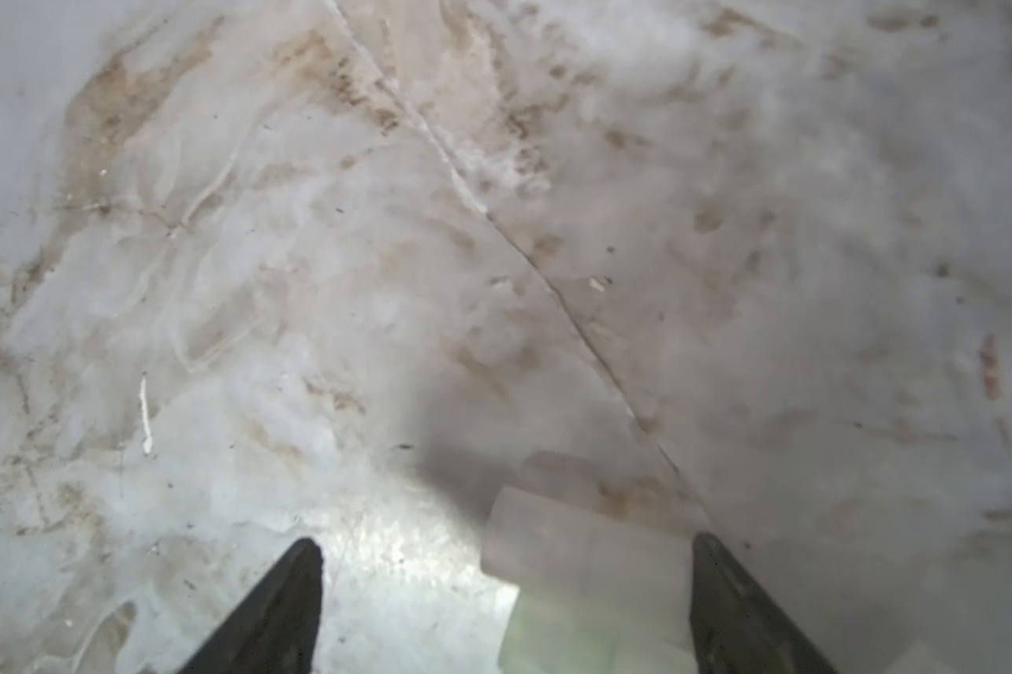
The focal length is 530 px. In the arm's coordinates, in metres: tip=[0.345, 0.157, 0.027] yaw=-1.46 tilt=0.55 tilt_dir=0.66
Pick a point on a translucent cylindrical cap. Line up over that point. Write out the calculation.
Translucent cylindrical cap: at (585, 557)
Going straight down, the gripper lands at: (527, 534)
Gap right in the picture ~ 0.012 m
Gap up in the picture ~ -0.002 m
Picture right, in the arm's axes = (cos(yaw), sin(yaw)) = (cos(-1.46), sin(-1.46)) = (0.111, -0.994)
Picture up, in the arm's axes = (-sin(yaw), cos(yaw)) = (0.994, 0.111)
Move = gap right * picture right + gap up * picture up = 0.012 * (0.111, -0.994) + (-0.002) * (0.994, 0.111) = (-0.001, -0.012) m
New position = tip + move = (0.345, 0.157) + (-0.001, -0.012) = (0.344, 0.145) m
Distance to move = sqrt((-0.001)**2 + (-0.012)**2) = 0.012 m
Lined up before the move (within 0.02 m)? 0.012 < 0.02, so yes
